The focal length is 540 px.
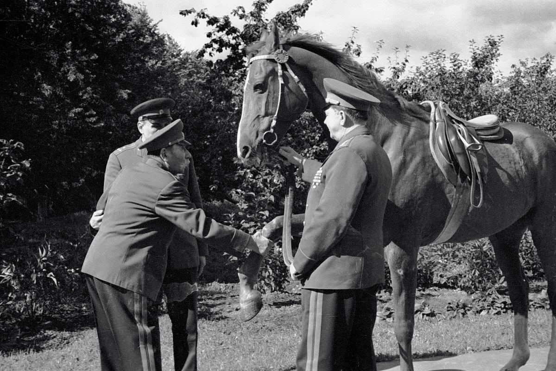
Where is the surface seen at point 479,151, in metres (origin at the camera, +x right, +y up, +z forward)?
(1.70, 0.29, 4.52)

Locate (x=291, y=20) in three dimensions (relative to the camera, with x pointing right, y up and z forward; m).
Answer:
(0.25, 3.06, 9.95)

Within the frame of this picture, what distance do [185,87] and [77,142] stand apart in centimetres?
980

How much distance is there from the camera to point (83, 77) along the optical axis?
14672 millimetres

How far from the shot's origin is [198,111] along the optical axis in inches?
693

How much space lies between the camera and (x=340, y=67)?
4.19m

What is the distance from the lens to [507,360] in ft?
17.1

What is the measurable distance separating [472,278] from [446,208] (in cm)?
453

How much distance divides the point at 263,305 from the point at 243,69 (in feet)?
13.1

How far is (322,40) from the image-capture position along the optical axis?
4.46m

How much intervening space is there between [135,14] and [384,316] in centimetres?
1842

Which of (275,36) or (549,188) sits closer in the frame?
(275,36)

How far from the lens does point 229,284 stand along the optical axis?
9930mm

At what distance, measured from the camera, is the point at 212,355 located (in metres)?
5.72

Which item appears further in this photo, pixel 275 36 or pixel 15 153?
pixel 15 153

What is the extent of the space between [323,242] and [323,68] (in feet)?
6.13

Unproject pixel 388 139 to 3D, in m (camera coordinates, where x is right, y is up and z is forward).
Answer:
(0.86, 0.35, 4.13)

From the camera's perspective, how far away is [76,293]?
7160 mm

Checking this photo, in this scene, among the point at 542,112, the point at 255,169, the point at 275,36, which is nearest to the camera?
the point at 275,36

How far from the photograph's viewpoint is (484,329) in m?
6.65

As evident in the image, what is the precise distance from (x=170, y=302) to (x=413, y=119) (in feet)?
7.94

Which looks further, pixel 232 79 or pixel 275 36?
pixel 232 79

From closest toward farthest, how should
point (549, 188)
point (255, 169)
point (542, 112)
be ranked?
point (549, 188), point (255, 169), point (542, 112)
